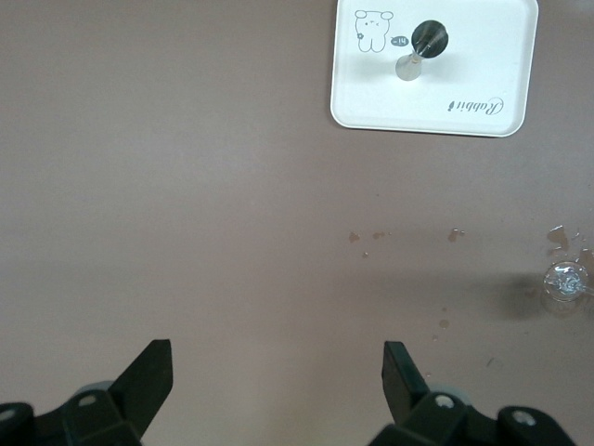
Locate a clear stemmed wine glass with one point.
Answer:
[566, 281]

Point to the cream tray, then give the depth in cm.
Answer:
(483, 55), 56.5 cm

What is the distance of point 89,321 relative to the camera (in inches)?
25.38

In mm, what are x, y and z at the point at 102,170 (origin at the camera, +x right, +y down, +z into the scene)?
(-337, -97, 611)

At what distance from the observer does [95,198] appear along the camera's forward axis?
2.024 feet

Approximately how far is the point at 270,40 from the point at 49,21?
1.194 feet

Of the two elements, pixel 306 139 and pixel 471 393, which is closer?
pixel 306 139

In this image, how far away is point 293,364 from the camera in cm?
64.0

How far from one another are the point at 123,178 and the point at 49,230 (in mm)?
166

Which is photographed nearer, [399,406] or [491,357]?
[399,406]

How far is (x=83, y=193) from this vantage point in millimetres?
617

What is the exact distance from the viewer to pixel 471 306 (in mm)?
614

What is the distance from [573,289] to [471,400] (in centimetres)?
25.7

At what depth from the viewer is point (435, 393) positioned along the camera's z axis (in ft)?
0.362

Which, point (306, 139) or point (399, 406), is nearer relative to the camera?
point (399, 406)

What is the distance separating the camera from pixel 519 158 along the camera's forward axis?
22.91 inches

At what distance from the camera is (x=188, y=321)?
63.8cm

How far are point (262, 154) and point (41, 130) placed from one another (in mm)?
380

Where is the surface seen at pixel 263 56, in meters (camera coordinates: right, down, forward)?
(-0.060, -0.276, 0.579)
